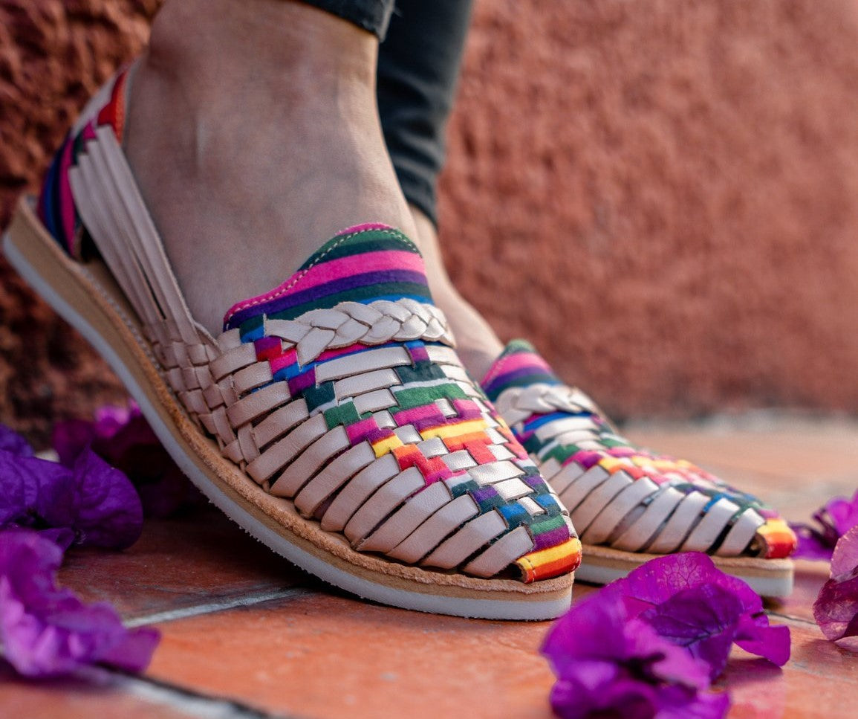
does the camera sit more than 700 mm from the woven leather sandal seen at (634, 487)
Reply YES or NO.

NO

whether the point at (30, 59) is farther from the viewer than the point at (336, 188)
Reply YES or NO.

YES

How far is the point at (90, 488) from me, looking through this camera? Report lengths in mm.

It's about 460 mm away.

